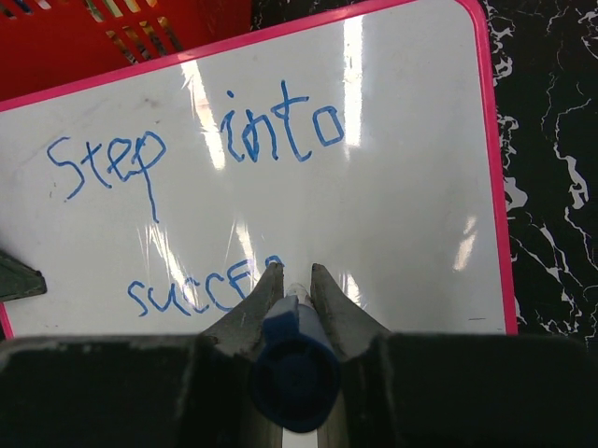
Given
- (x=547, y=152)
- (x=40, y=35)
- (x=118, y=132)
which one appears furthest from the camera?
(x=547, y=152)

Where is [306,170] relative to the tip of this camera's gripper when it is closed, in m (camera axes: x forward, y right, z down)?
(0.059, 0.004, -0.052)

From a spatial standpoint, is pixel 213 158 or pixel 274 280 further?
pixel 213 158

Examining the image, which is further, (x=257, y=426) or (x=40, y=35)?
(x=40, y=35)

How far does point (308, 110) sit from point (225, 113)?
49 millimetres

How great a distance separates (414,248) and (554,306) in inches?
6.16

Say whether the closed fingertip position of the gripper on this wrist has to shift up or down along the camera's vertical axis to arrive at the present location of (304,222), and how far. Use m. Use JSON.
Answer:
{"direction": "up", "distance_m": 0.023}

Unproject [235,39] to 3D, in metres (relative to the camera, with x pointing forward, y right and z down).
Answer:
(0.202, -0.037, -0.105)

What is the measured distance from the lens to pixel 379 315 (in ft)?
0.704

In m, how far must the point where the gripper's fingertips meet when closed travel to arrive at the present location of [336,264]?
0.068

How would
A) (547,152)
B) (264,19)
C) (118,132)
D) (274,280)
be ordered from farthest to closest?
(264,19), (547,152), (118,132), (274,280)

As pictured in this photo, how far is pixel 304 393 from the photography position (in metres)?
0.067

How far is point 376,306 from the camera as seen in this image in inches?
8.43

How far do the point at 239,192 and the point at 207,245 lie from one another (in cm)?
3.9

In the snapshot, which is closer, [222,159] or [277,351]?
[277,351]

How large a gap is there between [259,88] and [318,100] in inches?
1.34

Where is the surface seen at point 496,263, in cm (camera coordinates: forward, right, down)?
(19.8, 10.6, 1.9)

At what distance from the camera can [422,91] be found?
0.622 ft

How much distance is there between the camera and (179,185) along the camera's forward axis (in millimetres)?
224

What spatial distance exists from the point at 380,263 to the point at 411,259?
0.017m

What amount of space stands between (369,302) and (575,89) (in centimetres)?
31.7

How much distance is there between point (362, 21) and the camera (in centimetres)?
18.9

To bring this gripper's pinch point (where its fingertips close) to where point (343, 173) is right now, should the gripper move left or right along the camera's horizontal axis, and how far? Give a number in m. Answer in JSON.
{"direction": "right", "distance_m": 0.024}

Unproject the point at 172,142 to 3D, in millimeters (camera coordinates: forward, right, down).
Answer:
(220, -79, -52)

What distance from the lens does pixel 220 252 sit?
0.227 m

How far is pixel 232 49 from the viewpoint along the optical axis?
0.666 ft

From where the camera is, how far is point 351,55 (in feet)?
0.632
